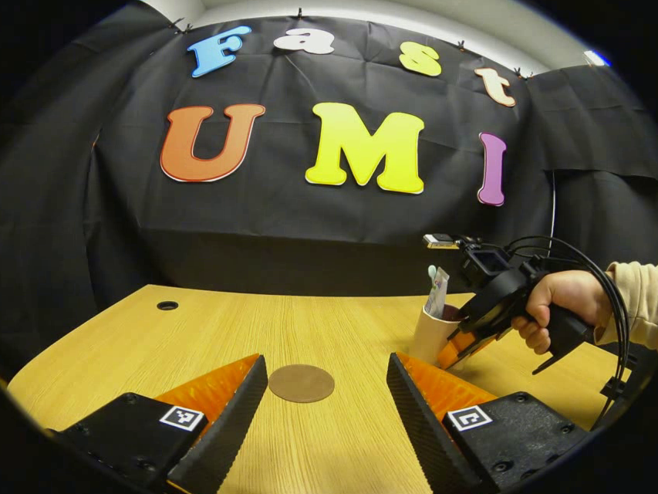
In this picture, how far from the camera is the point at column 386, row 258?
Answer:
approximately 66.7 cm
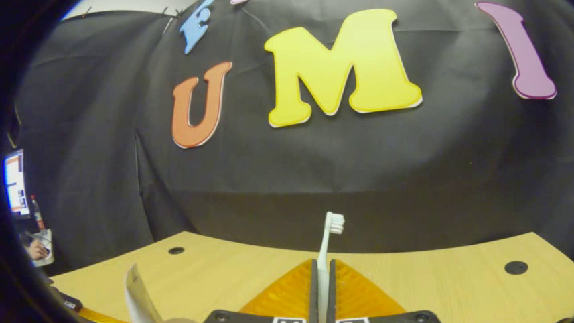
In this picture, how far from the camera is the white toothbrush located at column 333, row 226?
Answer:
approximately 18.5 cm
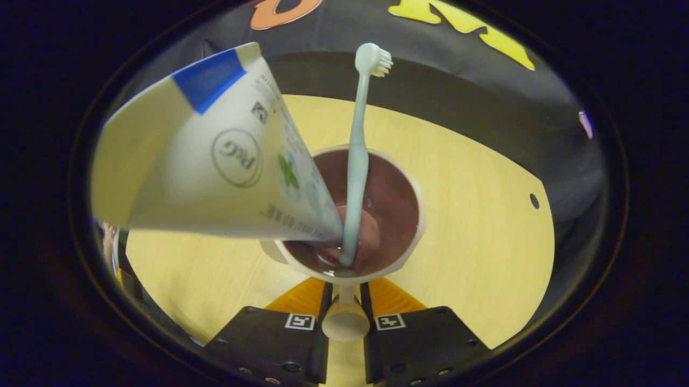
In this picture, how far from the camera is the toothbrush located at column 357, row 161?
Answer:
approximately 10.2 cm
